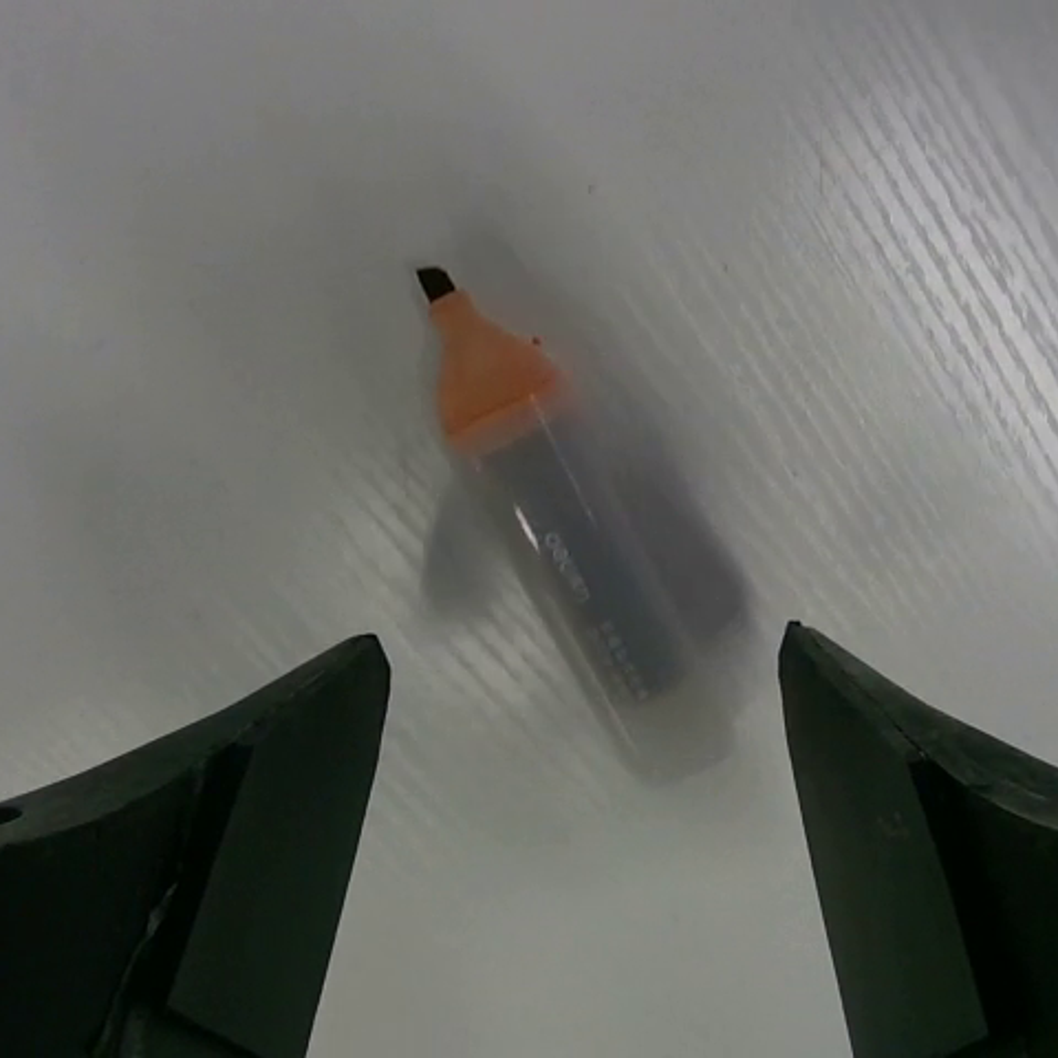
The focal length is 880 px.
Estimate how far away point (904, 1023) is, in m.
0.087
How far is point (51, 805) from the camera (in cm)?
7.8
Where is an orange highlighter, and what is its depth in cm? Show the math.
Location: (508, 417)
Edges: (440, 270), (639, 700)
Size in the image = √((639 − 440)² + (700 − 270)²) = 474 px
Actual size ≈ 8.9 cm
Distance = focal length × actual size ÷ size in the image = 880 × 8.9 ÷ 474 = 16.5 cm
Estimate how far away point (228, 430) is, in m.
0.163
